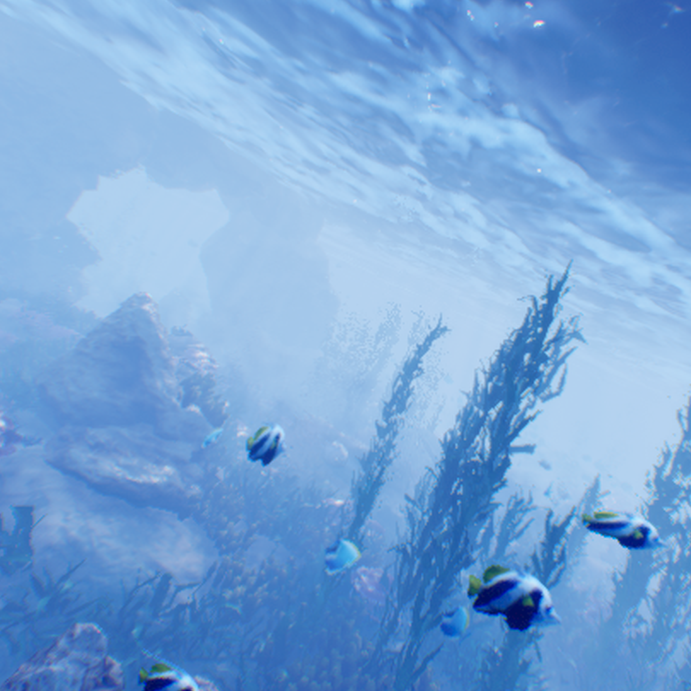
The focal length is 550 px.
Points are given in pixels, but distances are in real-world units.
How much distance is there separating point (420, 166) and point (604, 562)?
65.9 ft

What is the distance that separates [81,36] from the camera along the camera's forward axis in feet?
76.9

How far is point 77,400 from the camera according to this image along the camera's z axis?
15.0 meters

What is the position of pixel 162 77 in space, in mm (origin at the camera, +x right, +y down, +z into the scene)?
(-7571, -11486, 23901)

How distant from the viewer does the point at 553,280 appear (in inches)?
1118

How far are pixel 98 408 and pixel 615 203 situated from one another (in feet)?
50.3

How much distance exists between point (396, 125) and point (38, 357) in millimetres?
14283

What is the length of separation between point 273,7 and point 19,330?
52.9 ft

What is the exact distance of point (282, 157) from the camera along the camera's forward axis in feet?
94.0

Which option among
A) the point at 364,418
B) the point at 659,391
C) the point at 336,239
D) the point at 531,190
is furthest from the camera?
the point at 659,391

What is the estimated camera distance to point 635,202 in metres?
14.2

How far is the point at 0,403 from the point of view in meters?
16.0

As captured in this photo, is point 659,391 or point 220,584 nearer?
point 220,584

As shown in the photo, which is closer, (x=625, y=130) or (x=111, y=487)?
(x=625, y=130)

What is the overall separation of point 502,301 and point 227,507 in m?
34.5

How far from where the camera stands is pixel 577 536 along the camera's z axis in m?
15.2

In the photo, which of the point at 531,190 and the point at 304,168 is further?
the point at 304,168

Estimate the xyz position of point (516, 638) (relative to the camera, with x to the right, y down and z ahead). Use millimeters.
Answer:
(2883, 4833, 9042)

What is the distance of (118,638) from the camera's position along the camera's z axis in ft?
32.6

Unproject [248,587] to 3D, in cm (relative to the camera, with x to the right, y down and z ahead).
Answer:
(-191, 501, 1217)

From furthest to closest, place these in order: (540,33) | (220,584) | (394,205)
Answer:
(394,205), (220,584), (540,33)

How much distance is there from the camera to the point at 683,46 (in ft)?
25.9

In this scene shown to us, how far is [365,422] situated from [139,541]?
2224 centimetres
